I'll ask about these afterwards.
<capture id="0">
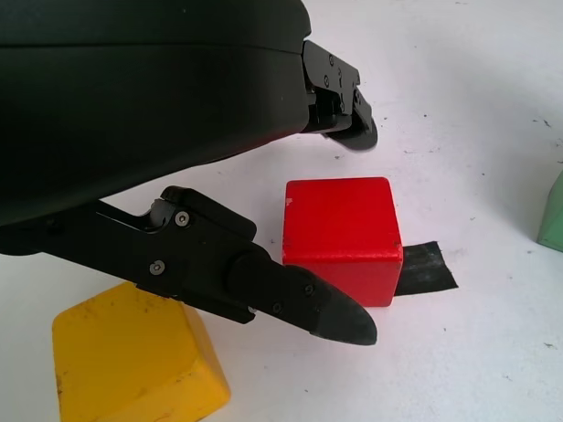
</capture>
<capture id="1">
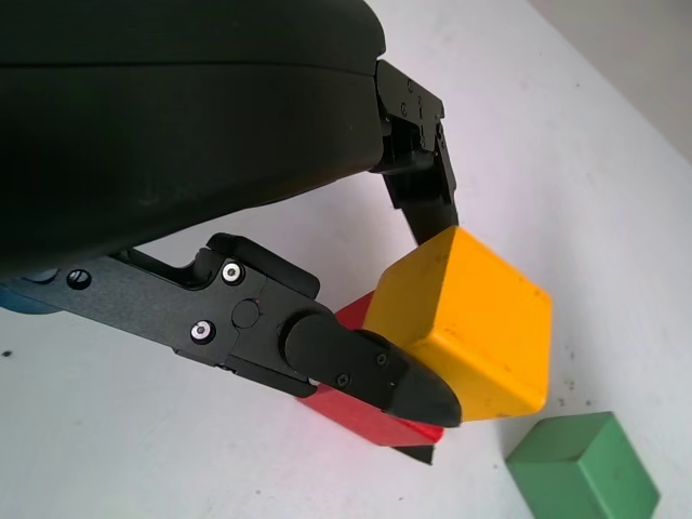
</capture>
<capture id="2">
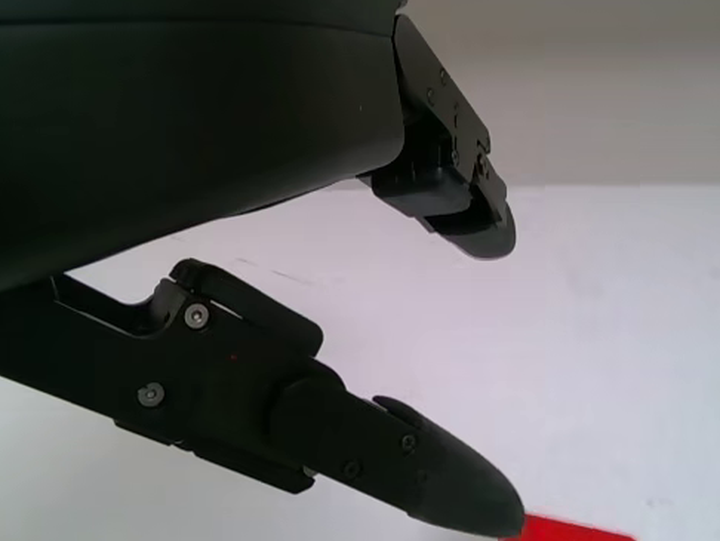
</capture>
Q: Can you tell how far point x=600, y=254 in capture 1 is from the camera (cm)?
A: 36.5 cm
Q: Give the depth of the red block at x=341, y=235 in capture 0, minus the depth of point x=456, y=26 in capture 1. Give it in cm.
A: -25.7 cm
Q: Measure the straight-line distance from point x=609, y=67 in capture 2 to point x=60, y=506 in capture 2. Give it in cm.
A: 38.7 cm
